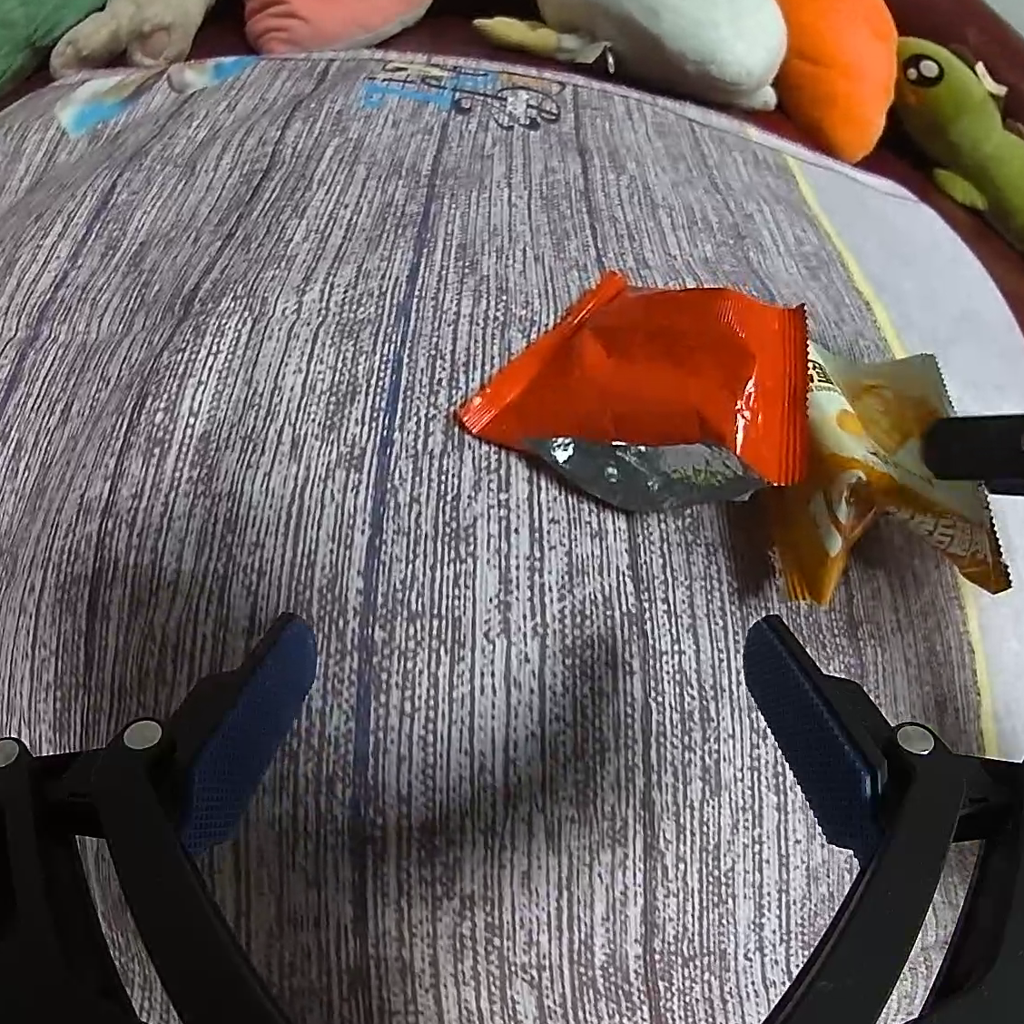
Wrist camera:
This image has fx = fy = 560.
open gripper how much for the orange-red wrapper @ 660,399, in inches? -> ~2.6 in
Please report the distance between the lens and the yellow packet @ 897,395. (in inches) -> ~6.9 in
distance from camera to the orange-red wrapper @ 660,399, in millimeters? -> ~141 mm
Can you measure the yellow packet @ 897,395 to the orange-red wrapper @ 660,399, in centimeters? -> ~11.1 cm
